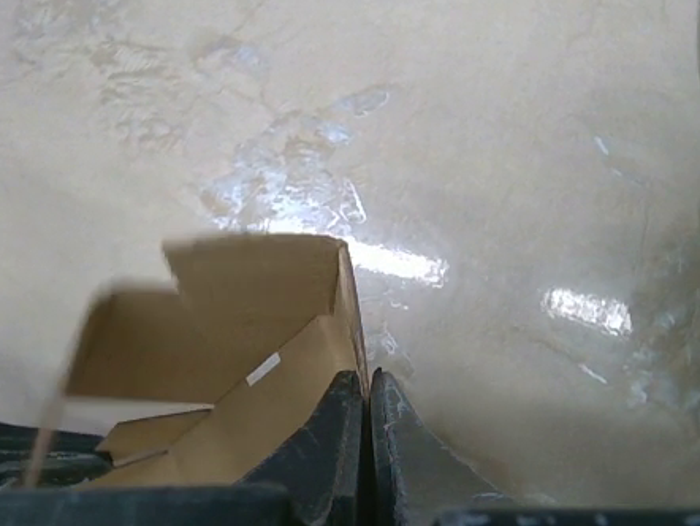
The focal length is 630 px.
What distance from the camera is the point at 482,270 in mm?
280

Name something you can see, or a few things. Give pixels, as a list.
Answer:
- paper box [225, 333]

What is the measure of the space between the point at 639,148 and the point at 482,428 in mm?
138

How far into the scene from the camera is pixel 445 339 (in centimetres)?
28.0

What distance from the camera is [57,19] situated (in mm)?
415

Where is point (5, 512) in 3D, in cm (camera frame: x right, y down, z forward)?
(-1.8, 1.3, 3.3)

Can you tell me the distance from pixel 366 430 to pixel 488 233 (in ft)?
0.618

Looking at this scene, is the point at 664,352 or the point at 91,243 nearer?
the point at 664,352

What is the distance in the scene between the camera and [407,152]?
0.305 metres

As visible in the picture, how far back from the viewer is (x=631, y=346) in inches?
9.84

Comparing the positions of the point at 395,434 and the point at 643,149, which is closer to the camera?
the point at 395,434

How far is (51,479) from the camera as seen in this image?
0.257 m

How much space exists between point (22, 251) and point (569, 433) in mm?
333

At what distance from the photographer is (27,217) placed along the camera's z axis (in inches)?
15.48

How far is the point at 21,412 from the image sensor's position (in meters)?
0.368

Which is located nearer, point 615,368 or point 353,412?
point 353,412

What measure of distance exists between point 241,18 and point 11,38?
178 mm

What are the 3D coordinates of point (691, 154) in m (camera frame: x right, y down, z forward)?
(0.142, -0.045, 0.256)
